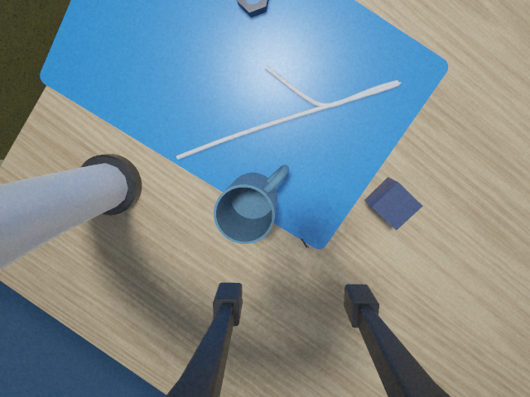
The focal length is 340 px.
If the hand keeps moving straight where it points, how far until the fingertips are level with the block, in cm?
That'd be 29.1 centimeters.
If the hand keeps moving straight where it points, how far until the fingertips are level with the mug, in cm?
That'd be 33.9 centimeters.
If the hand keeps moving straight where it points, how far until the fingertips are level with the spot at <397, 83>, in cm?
That'd be 32.9 centimeters.
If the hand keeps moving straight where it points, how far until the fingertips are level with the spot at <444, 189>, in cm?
That'd be 33.4 centimeters.
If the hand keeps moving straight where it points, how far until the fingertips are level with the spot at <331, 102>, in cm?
That'd be 33.9 centimeters.
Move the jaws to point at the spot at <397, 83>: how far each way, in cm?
15.8 centimeters right and 13.6 centimeters up in the end effector's frame.
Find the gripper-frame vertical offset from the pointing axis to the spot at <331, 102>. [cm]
Go 11.2 centimeters up.
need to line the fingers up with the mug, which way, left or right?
From what I can see, left.
